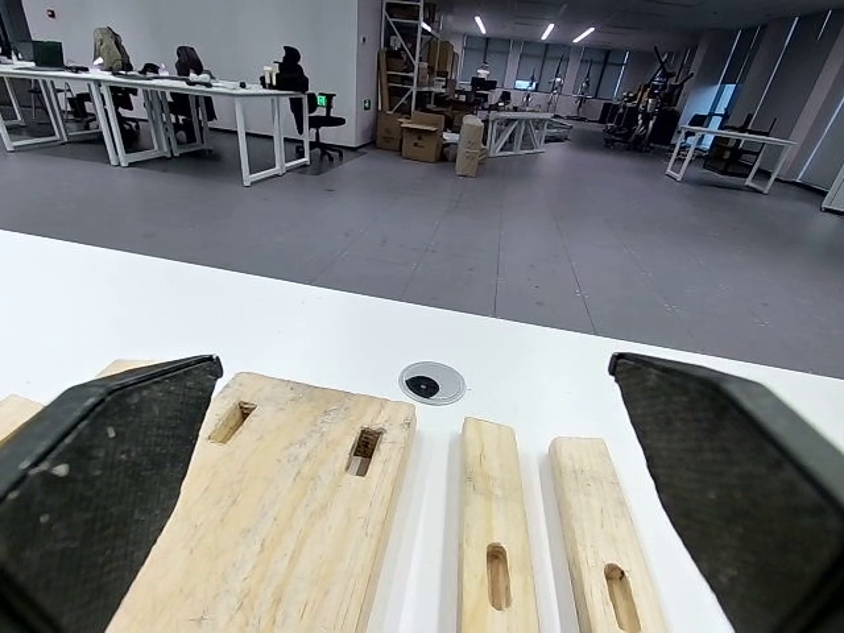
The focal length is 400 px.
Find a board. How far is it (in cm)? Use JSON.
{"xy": [616, 600], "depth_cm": 20.0}
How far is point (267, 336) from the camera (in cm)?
38.6
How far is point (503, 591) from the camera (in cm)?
19.9
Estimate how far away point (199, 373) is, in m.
0.088
